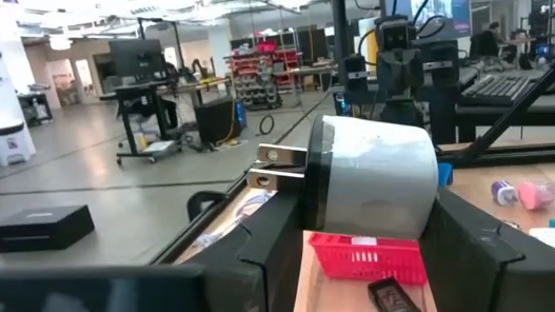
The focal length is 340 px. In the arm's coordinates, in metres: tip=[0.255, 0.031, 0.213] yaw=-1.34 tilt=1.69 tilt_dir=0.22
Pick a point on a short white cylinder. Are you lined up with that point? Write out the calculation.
Short white cylinder: at (374, 178)
Going straight down, the gripper lands at: (361, 193)
Offset right in the picture ≈ 0.003 m
Offset up in the picture ≈ -0.017 m, after correcting for the viewing angle (in raw pixels, the point is above the landing spot)
Picture right, in the arm's axes = (cos(yaw), sin(yaw)) = (cos(-1.34), sin(-1.34)) = (0.229, -0.973)
Picture up, in the arm's axes = (-sin(yaw), cos(yaw)) = (0.973, 0.229)
Move = offset right × picture right + offset up × picture up = 0.003 × (0.229, -0.973) + (-0.017) × (0.973, 0.229) = (-0.016, -0.007) m
Goal = tip + move = (0.255, 0.031) + (-0.016, -0.007) = (0.239, 0.024) m
Length of the move = √((-0.016)² + (-0.007)²) = 0.017 m
Lined up (within 0.02 m)? 0.017 < 0.02, so yes
